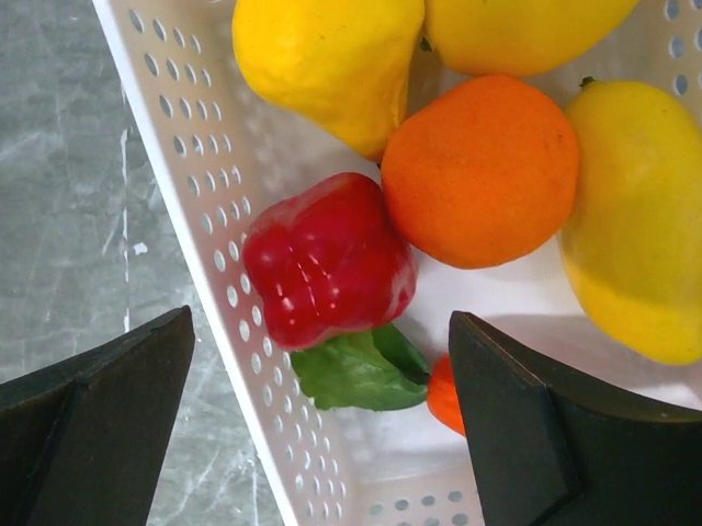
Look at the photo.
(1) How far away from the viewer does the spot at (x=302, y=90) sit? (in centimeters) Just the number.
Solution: 17.3
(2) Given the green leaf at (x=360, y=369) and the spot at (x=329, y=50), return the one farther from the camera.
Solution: green leaf at (x=360, y=369)
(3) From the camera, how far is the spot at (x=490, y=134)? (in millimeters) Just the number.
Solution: 161
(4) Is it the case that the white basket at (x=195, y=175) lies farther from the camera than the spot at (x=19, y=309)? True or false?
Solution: false
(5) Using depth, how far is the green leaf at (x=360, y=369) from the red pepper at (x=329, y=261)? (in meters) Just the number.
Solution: 0.094
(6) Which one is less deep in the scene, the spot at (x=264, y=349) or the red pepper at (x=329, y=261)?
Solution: red pepper at (x=329, y=261)
